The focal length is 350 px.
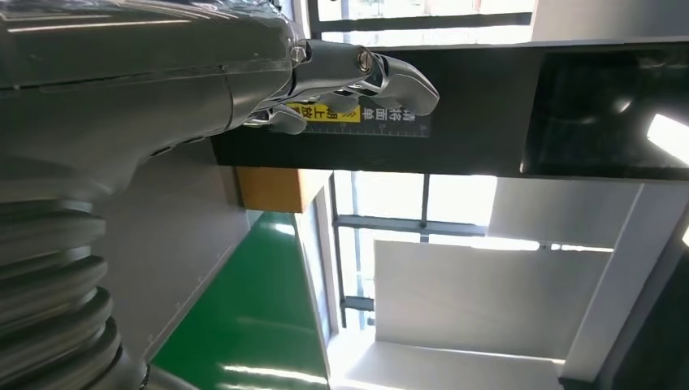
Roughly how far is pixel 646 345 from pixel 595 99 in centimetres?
353.9

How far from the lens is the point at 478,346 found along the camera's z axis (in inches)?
134.70

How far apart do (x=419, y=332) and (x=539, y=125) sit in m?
3.533

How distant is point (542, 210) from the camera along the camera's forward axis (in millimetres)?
2732

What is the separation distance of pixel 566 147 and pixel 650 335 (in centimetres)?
344.2

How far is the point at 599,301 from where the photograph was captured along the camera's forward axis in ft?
9.580

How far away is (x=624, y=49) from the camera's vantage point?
32.5 centimetres

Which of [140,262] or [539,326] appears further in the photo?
[539,326]

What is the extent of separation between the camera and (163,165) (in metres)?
0.360

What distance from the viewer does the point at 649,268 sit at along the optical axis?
2.694 meters

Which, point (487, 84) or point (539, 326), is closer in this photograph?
point (487, 84)

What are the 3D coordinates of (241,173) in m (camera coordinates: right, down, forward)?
(-0.149, -0.027, 0.504)

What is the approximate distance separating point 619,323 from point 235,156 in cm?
371.1

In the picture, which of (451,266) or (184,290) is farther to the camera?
(451,266)

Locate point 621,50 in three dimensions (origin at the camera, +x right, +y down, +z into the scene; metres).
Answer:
(0.260, -0.133, 0.326)

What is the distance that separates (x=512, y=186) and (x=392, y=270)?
1.312m

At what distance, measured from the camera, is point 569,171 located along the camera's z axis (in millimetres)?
388

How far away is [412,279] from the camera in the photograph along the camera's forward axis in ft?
10.789

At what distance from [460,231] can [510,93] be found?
2.844 m

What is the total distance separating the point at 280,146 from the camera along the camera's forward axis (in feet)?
1.408

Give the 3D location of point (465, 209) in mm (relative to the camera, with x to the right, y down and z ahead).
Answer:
(1044, 146, 3023)
